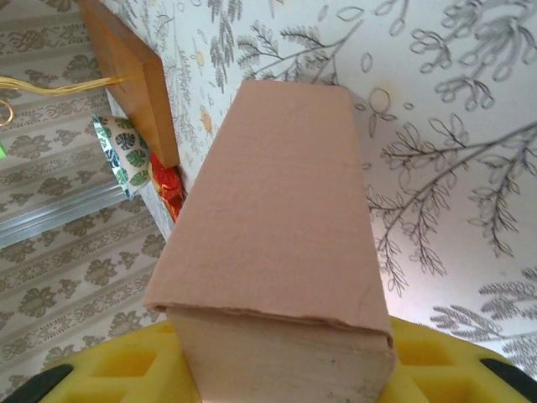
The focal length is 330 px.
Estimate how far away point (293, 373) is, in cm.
6.3
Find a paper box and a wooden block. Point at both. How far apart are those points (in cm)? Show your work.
Paper box: pixel (265, 283), depth ≈ 5.8 cm
Wooden block: pixel (123, 56), depth ≈ 31.4 cm
Offset in the image plane ≈ 20.9 cm
Depth offset = 31.4 - 5.8 = 25.6 cm
Straight-line distance = √(offset in the image plane² + depth offset²) = √(20.9² + 25.6²) = 33.0 cm
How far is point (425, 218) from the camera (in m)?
0.120
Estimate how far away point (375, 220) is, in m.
0.143
